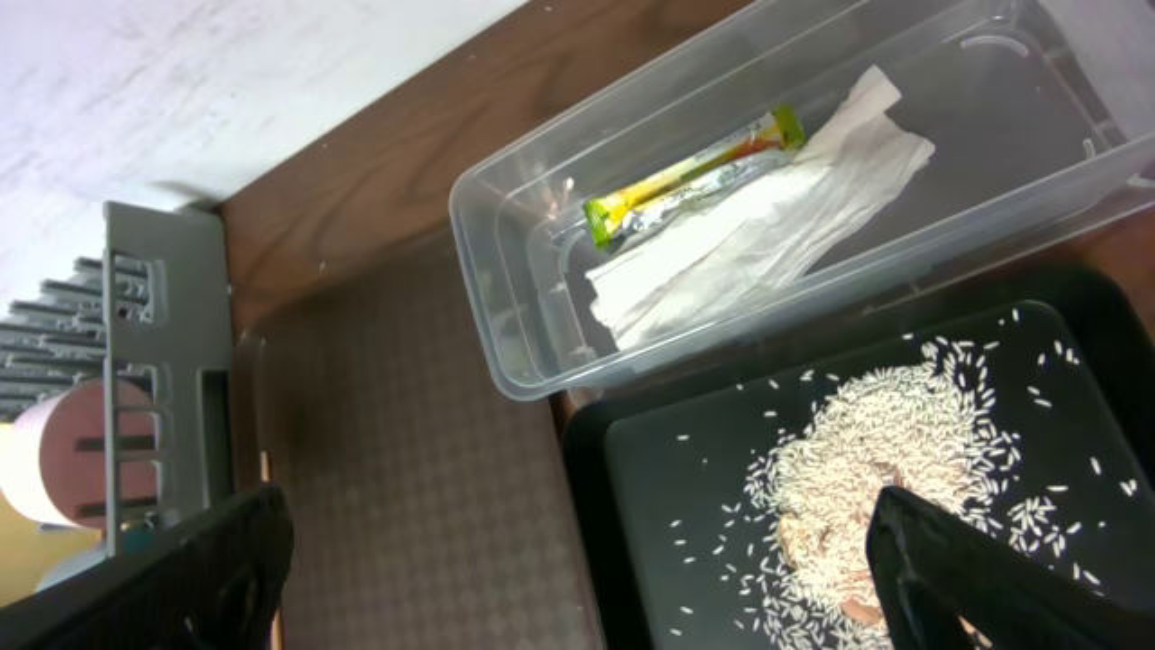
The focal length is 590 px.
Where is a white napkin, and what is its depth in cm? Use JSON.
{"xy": [735, 250], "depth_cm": 34.1}
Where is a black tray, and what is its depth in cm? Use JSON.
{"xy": [643, 481], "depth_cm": 35.5}
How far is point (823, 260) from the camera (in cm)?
32.8
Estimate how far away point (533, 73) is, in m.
0.441
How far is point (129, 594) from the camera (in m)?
0.061
